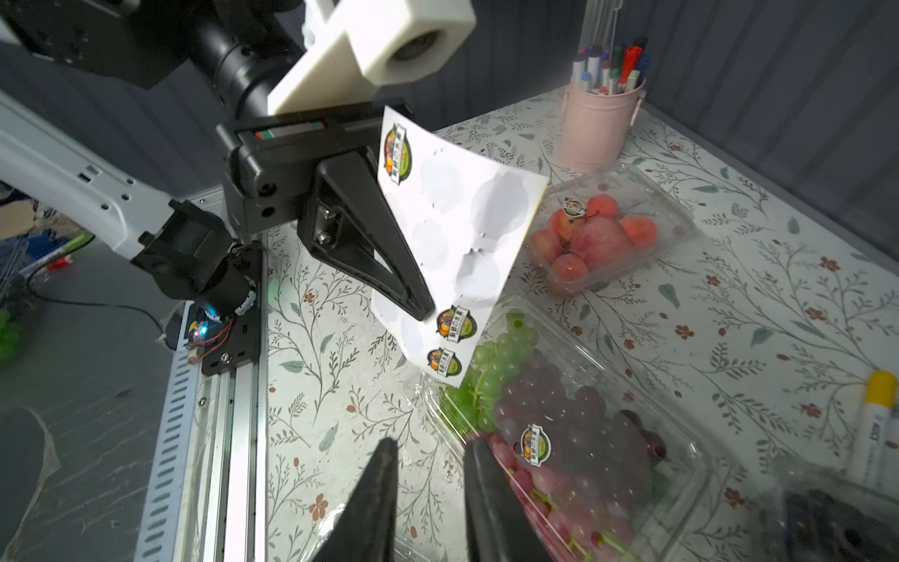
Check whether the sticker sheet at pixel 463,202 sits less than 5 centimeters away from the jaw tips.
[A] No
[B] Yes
A
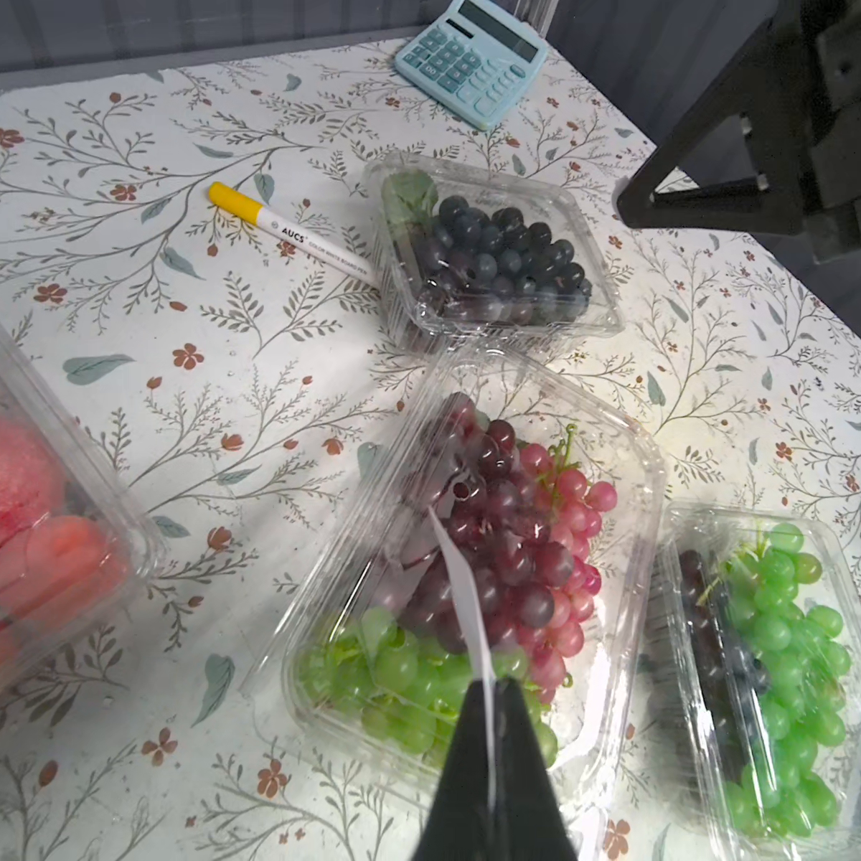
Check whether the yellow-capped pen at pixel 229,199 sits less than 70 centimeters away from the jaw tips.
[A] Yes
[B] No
A
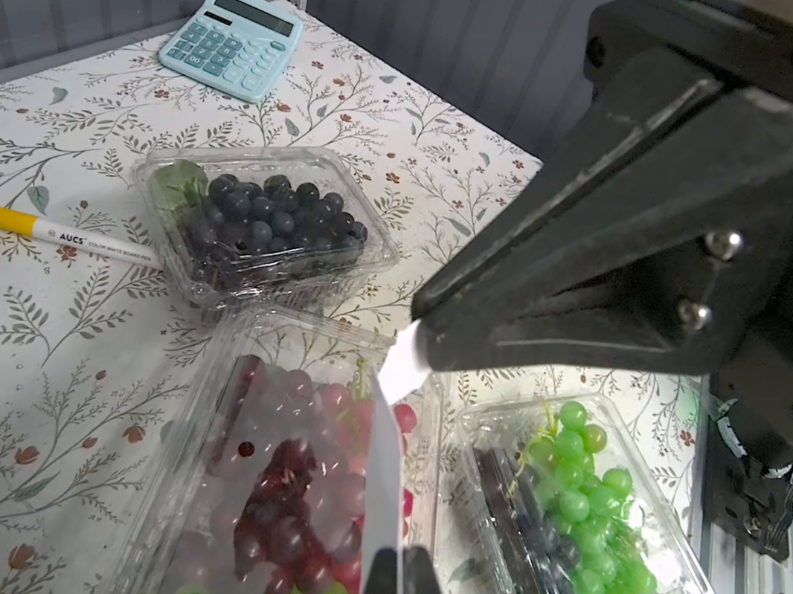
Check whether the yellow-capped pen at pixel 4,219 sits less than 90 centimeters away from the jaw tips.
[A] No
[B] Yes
B
